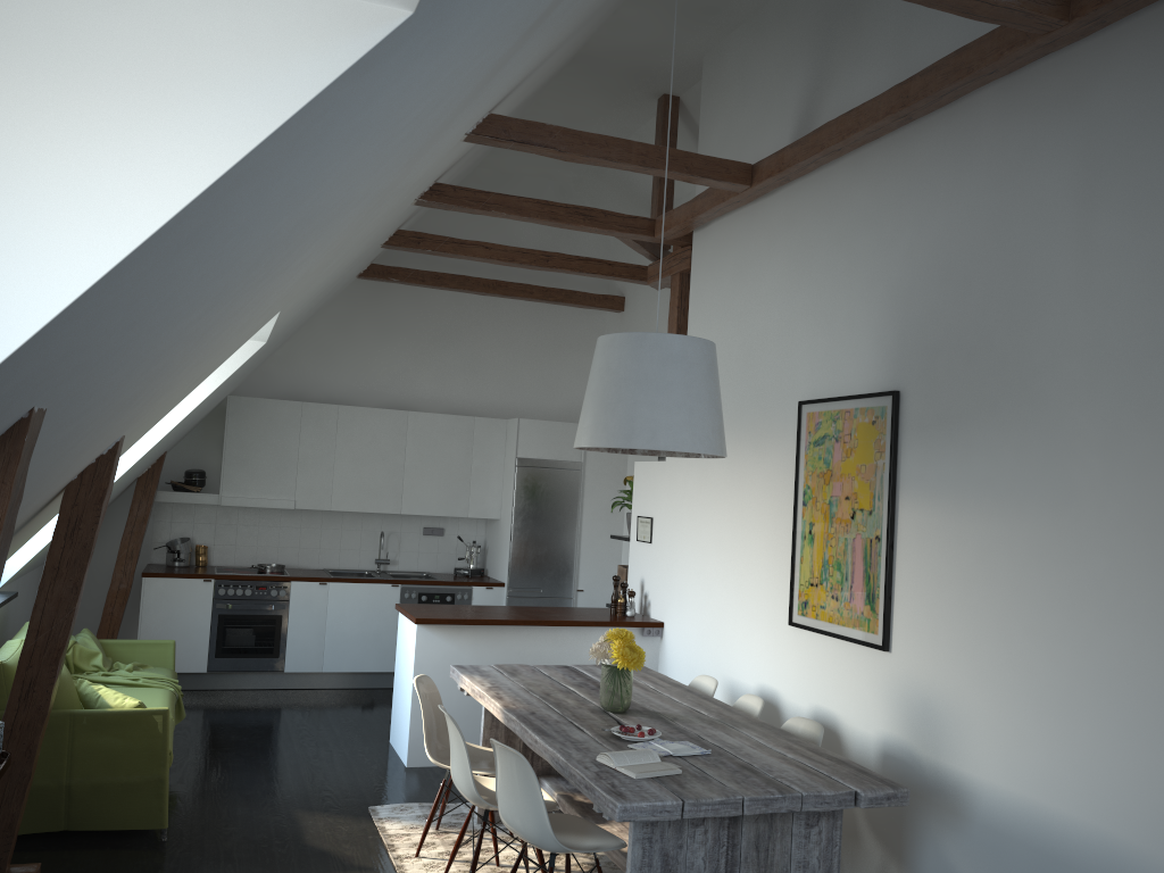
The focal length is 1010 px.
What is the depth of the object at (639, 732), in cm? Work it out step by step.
Edge pixels: (610, 731), (661, 731)
True size ≈ 20.4 cm
Size in pixels = 661 - 610 = 51 px
Distance = focal length · true size / size in pixels = 1010 · 20.4 / 51 = 404.0 cm
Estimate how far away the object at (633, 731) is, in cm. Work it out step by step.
Edge pixels: (612, 732), (660, 732)
True size ≈ 19.5 cm
Size in pixels = 660 - 612 = 48 px
Distance = focal length · true size / size in pixels = 1010 · 19.5 / 48 = 410.3 cm
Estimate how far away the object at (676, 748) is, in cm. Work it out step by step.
Edge pixels: (651, 747), (709, 750)
True size ≈ 22.7 cm
Size in pixels = √((709 - 651)² + (750 - 747)²) = 58 px
Distance = focal length · true size / size in pixels = 1010 · 22.7 / 58 = 395.3 cm
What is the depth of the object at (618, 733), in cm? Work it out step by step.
Edge pixels: (610, 730), (649, 735)
True size ≈ 15.6 cm
Size in pixels = √((649 - 610)² + (735 - 730)²) = 39 px
Distance = focal length · true size / size in pixels = 1010 · 15.6 / 39 = 404.0 cm
